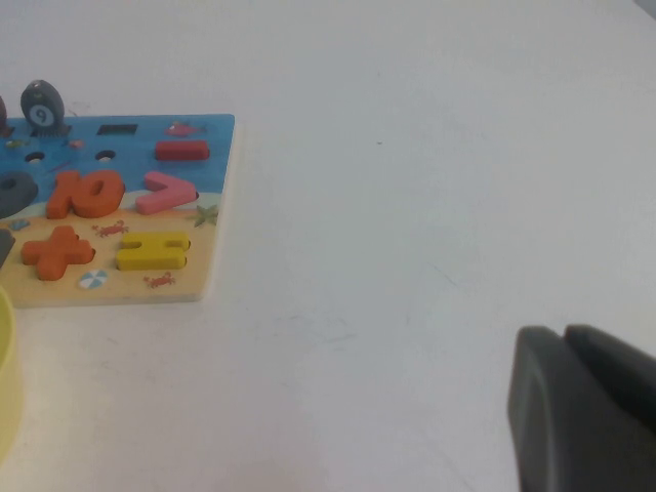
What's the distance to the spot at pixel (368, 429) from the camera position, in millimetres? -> Its depth is about 256 millimetres.
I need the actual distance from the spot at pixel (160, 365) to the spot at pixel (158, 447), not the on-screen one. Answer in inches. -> Roughly 1.7 inches.
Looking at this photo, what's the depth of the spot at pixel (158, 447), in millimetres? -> I'd say 259 millimetres.
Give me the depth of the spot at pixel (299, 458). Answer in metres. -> 0.249 metres or so.
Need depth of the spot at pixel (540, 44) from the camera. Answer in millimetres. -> 523 millimetres.
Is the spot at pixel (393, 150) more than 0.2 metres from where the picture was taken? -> yes
